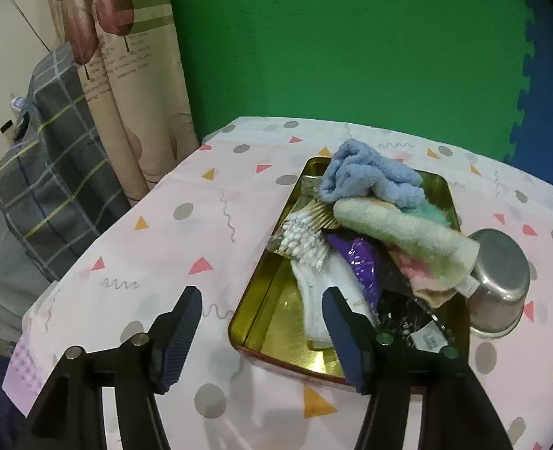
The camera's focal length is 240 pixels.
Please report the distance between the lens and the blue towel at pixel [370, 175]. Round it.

Around 19 cm.

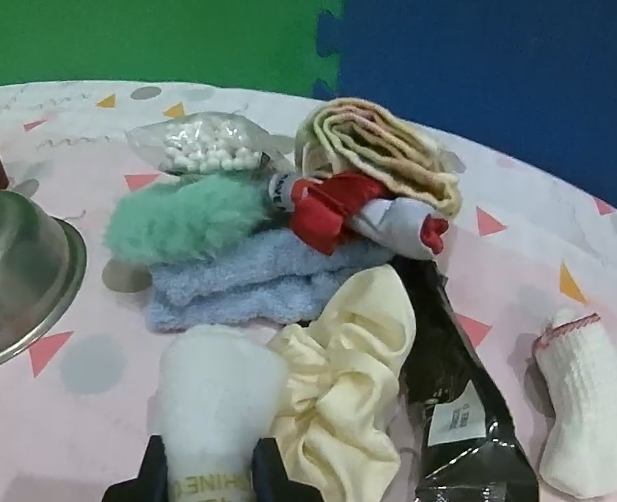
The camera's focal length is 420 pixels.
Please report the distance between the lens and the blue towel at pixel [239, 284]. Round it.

Around 18 cm.

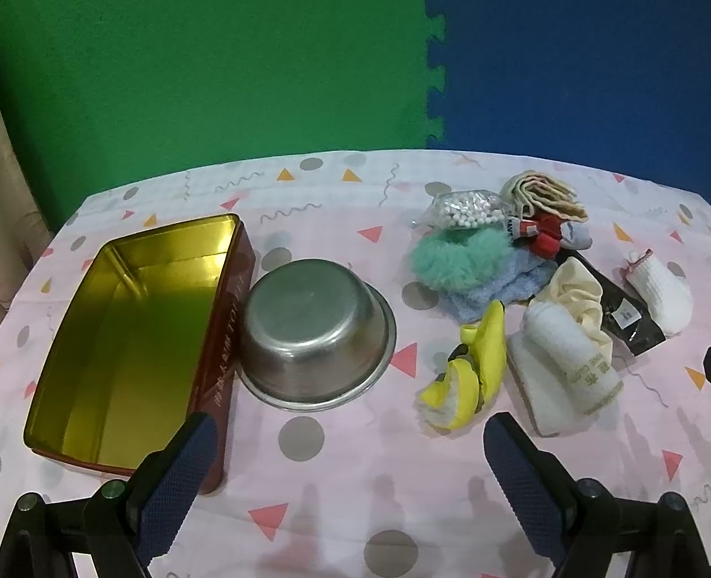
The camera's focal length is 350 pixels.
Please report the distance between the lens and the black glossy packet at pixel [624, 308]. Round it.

Around 21 cm.

